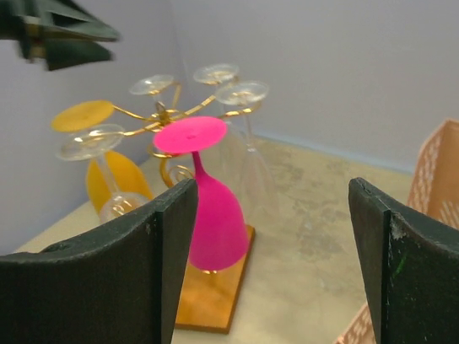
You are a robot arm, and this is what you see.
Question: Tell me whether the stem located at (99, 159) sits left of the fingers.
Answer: yes

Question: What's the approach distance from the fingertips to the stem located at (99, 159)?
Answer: 5.1 inches

